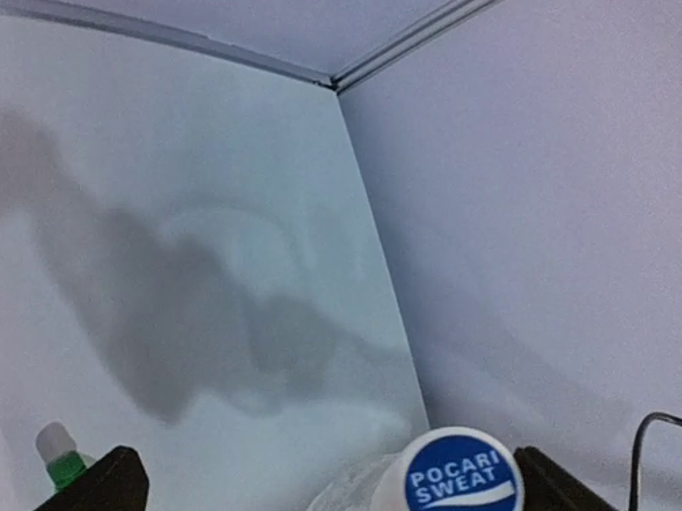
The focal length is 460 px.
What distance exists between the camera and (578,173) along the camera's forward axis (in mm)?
589

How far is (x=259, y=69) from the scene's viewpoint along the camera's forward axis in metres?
0.625

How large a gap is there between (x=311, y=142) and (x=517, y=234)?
0.336 m

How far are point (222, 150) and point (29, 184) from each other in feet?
0.796

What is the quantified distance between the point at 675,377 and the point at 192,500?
62.1 cm

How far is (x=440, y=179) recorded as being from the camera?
72.2 cm

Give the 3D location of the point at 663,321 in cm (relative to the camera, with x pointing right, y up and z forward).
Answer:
(44.3, -9.2, 52.3)

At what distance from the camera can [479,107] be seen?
673mm

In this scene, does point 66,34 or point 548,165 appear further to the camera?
point 548,165

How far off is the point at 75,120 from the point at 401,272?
0.553m

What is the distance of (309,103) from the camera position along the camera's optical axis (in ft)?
2.276

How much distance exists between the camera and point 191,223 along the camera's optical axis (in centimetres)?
47.1

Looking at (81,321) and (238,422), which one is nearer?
(81,321)

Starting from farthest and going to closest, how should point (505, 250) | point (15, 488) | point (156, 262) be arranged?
point (505, 250) > point (156, 262) > point (15, 488)

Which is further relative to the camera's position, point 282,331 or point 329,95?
point 329,95

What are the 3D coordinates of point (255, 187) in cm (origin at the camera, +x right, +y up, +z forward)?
(-10.6, 8.4, 55.9)

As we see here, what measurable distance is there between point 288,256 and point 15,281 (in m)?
0.327

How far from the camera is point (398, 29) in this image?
69.8 cm

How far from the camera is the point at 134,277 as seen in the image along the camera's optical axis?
404 millimetres

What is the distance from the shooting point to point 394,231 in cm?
77.9

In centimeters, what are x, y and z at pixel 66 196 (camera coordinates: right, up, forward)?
(-25.0, 5.3, 36.9)

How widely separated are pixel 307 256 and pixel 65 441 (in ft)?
1.220

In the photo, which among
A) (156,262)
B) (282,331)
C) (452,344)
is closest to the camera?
(156,262)
